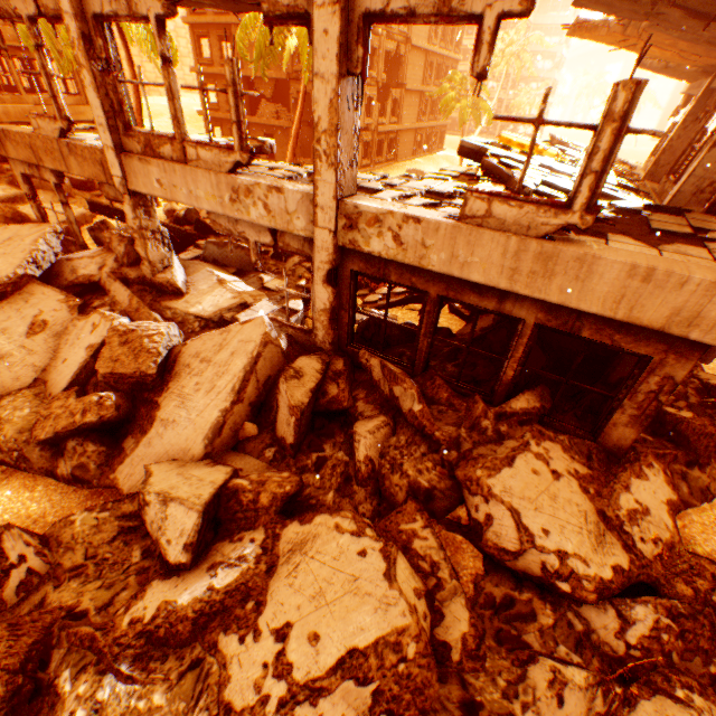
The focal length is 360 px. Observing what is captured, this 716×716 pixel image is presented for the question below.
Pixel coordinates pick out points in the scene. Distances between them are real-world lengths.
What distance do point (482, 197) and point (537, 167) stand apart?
18.6ft

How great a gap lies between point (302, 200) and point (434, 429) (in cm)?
391

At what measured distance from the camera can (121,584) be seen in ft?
13.8

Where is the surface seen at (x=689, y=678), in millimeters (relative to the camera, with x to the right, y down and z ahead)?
(3100, 2995, 3346)

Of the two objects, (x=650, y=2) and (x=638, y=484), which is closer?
(x=638, y=484)

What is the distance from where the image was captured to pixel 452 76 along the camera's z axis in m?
30.9

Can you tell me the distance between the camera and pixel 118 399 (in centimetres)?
570

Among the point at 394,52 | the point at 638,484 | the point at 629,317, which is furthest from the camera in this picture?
the point at 394,52

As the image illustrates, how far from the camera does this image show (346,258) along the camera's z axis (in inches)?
228

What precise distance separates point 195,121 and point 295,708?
57.2 metres

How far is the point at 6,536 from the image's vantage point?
4340 mm

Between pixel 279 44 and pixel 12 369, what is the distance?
20.9 m

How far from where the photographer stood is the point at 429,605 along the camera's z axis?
127 inches

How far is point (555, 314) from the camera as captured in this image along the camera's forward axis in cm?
463

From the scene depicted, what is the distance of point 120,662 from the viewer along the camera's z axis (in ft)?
10.8

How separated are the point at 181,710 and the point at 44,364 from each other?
7.10 m

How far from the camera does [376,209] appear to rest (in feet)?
16.3

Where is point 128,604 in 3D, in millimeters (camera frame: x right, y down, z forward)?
(-2443, 2622, 3805)

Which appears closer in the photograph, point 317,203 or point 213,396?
point 317,203

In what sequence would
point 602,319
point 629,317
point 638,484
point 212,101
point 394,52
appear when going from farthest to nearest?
1. point 212,101
2. point 394,52
3. point 638,484
4. point 602,319
5. point 629,317

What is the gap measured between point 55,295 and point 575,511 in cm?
1070

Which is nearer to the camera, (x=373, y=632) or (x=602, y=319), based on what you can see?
(x=373, y=632)

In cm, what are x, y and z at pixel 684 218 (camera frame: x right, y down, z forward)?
(514, -219, 564)
